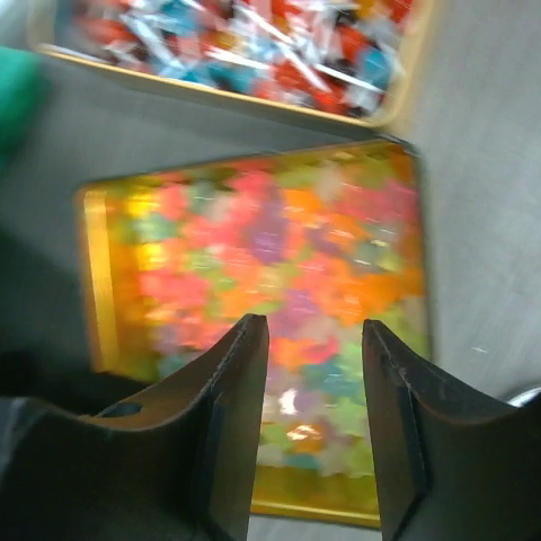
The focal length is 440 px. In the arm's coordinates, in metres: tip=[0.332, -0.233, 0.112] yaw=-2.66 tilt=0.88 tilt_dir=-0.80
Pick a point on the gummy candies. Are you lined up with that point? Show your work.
Gummy candies: at (290, 249)
Going straight down, the gripper lands at: (366, 301)
Offset right in the image: about -0.041 m
Offset up in the image: about 0.027 m
Image right, in the arm's axes = (cos(yaw), sin(yaw)) = (cos(-2.66), sin(-2.66)) = (-0.886, -0.463)
Image up, in the arm's axes = (-sin(yaw), cos(yaw)) = (0.463, -0.886)
Move = offset right * image right + offset up * image up = -0.041 * (-0.886, -0.463) + 0.027 * (0.463, -0.886) = (0.049, -0.005) m
New position = tip + move = (0.332, -0.233) + (0.049, -0.005) = (0.381, -0.238) m
Distance to move = sqrt(0.049^2 + (-0.005)^2) = 0.049 m
Lined up (within 0.02 m)? 0.049 >= 0.02, so no
